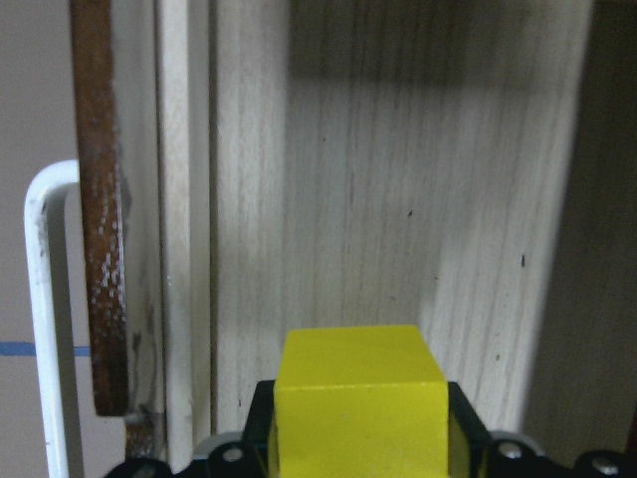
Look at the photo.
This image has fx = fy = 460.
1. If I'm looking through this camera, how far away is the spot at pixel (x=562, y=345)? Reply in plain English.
Roughly 21.1 centimetres.
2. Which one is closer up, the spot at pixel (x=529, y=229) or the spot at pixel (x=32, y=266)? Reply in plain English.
That would be the spot at pixel (x=32, y=266).
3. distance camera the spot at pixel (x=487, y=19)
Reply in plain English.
17.6 centimetres.
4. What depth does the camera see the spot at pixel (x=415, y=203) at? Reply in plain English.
Somewhere near 18.9 centimetres.
